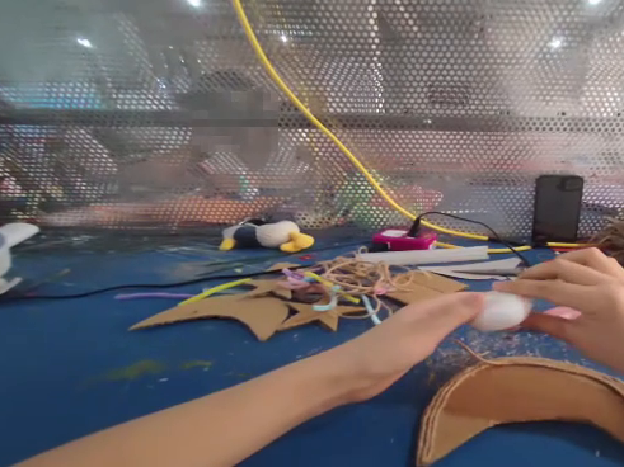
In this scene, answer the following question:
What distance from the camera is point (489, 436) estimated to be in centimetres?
24.1

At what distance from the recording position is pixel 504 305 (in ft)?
0.833

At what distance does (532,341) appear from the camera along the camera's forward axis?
1.129 ft

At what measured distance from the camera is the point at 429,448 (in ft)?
0.792

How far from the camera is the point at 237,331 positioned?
0.468m

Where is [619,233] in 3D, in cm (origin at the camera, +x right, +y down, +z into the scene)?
(46.3, -0.7, 51.2)

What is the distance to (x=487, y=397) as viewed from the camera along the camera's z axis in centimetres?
27.4

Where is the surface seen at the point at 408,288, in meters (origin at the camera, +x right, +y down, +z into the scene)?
(0.116, 0.092, 0.498)

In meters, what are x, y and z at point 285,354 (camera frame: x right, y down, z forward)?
(-0.025, 0.156, 0.408)

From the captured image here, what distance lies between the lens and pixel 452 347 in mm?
361

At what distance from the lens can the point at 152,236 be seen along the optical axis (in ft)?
2.837

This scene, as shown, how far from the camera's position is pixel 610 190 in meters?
0.563
